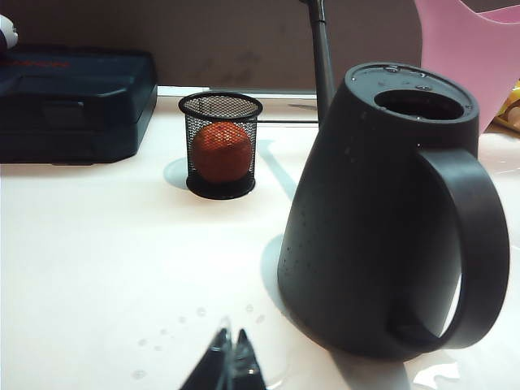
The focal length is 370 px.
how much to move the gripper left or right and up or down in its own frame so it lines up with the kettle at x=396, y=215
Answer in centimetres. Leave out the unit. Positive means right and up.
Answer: (+7.9, -2.9)
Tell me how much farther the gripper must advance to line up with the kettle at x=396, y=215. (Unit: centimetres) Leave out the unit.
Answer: 10.8
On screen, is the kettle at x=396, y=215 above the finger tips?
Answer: yes
